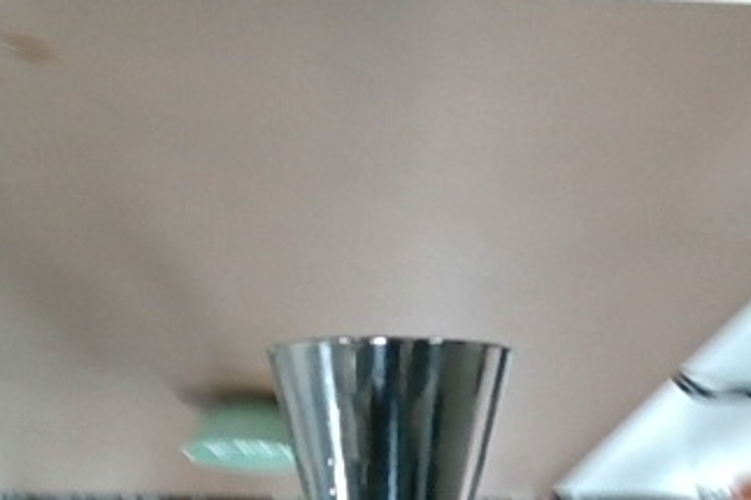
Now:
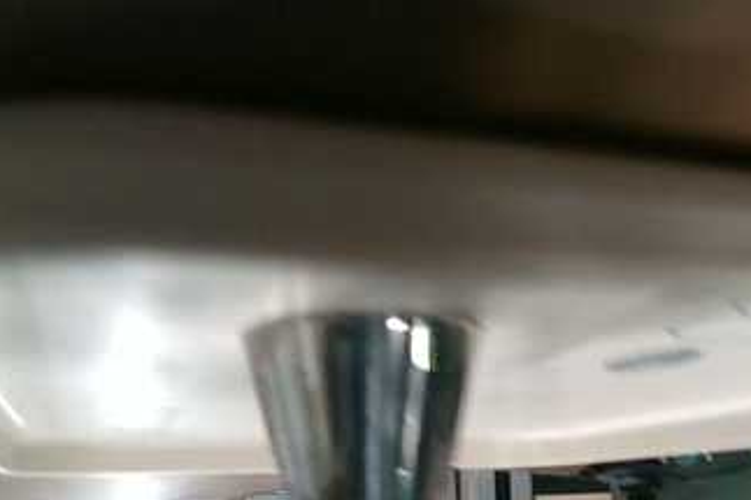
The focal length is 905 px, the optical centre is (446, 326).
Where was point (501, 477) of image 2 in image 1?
out of view
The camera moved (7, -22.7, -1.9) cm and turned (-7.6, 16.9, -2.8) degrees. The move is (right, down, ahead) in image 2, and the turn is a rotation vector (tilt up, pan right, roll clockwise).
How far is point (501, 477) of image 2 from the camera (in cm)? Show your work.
Same point in image 1: out of view, so can't triangulate
Estimated depth ≈ 51.1 cm
